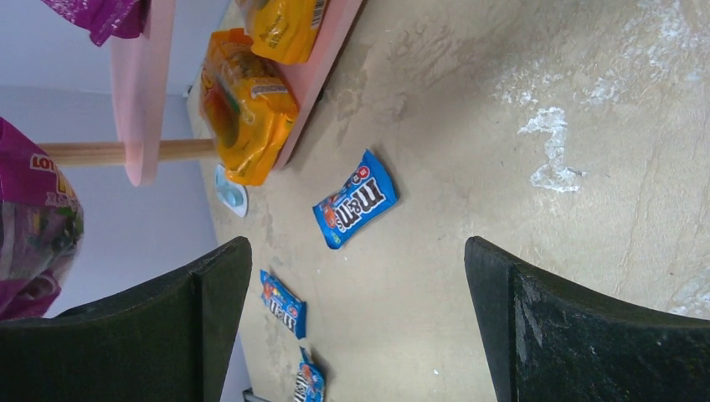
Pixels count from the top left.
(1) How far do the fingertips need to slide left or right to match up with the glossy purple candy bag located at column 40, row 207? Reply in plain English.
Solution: Close to 8.4 inches to the left.
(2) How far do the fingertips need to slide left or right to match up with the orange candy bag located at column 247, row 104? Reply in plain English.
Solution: Close to 5.2 inches to the left.
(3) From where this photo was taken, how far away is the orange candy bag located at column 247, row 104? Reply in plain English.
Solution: The orange candy bag located at column 247, row 104 sits about 16.8 inches away.
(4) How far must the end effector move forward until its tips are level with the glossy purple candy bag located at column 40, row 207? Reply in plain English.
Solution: 2.7 inches in the pointing direction.
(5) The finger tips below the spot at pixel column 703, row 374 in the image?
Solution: No.
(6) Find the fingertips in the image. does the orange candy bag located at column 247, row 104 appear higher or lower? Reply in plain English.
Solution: In the image, the orange candy bag located at column 247, row 104 appears higher than the fingertips.
